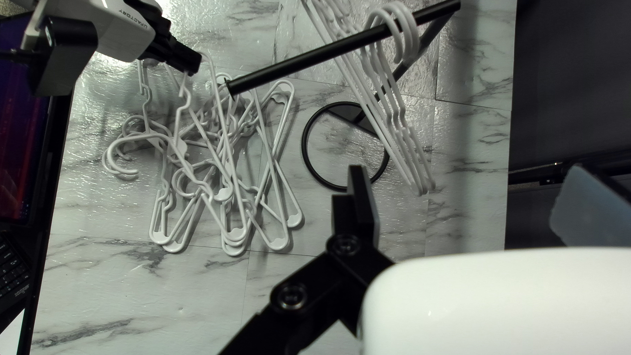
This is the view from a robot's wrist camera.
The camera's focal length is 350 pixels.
Q: closer one? the spot at column 76, row 41 / the spot at column 247, row 32
Answer in a sentence.
A: Of the spot at column 76, row 41 and the spot at column 247, row 32, the shallower in depth is the spot at column 76, row 41.
Q: I need to know if the spot at column 482, row 326 is closer than 1 inch to the camera.
A: no
Q: Which has the lower depth value, the spot at column 370, row 163 or the spot at column 519, row 244? Answer in a sentence.
A: Out of the spot at column 370, row 163 and the spot at column 519, row 244, closest to the camera is the spot at column 370, row 163.
Q: What's the z-distance of the spot at column 20, row 294 from the camera? Answer in a sentence.
A: In this image, the depth of the spot at column 20, row 294 is roughly 27.4 inches.
Q: Find the depth of the spot at column 400, row 270. Answer in a sentence.
A: Seen from the camera, the spot at column 400, row 270 lies at a depth of 3.0 inches.
Q: Any idea how far the spot at column 519, row 244 is from the spot at column 20, row 294? Answer in a sentence.
A: The straight-line distance between the spot at column 519, row 244 and the spot at column 20, row 294 is 41.1 inches.
